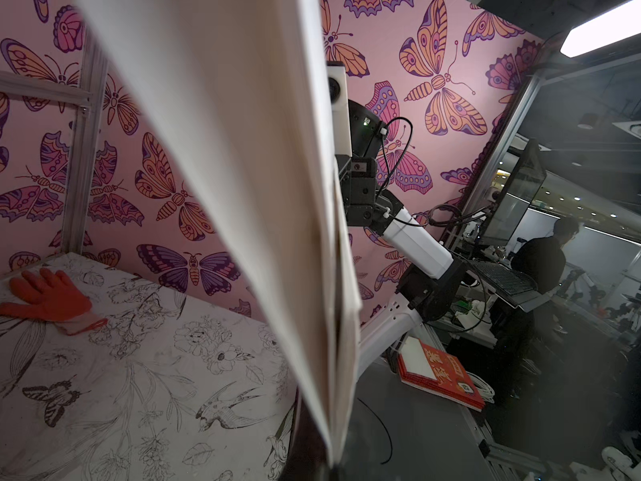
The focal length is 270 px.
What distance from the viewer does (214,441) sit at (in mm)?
498

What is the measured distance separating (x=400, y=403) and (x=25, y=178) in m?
1.035

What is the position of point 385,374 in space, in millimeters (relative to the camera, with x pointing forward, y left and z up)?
(802, -194, -375)

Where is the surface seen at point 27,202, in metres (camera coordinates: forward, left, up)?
(0.660, 0.680, 0.083)

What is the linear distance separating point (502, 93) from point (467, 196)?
0.245 m

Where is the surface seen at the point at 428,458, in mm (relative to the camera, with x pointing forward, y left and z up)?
(609, -246, -464)

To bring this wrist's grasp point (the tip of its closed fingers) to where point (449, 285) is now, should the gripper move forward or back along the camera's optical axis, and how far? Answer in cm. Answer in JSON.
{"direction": "forward", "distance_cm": 41.2}

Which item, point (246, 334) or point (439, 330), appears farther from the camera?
point (439, 330)

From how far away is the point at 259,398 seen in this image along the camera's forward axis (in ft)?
1.969

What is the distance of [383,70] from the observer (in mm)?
647

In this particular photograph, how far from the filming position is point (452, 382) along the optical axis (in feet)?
2.709

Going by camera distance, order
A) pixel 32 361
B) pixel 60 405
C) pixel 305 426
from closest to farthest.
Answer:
1. pixel 305 426
2. pixel 60 405
3. pixel 32 361

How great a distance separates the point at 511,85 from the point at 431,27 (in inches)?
9.39

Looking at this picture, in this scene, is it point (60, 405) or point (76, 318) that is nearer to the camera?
point (60, 405)

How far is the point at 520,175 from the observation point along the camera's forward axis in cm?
54.2

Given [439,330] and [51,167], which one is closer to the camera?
[51,167]

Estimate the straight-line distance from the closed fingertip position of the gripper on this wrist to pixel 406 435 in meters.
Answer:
0.700

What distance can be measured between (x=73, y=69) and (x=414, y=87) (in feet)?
2.604

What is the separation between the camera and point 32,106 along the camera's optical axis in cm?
59.4

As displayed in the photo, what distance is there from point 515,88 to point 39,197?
118.5 cm

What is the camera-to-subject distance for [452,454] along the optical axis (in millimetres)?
643

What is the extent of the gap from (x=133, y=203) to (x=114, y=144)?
147mm

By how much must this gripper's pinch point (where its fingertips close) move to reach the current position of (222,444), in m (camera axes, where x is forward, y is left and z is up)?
(0.401, 0.178, -0.292)

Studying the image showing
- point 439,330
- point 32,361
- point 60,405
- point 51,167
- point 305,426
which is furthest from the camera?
point 439,330

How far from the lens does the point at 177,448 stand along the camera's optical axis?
470 millimetres

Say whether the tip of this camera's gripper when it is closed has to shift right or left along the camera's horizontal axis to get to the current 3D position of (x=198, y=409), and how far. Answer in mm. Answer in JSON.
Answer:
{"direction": "left", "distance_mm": 237}

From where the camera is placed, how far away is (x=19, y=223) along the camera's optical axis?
0.662m
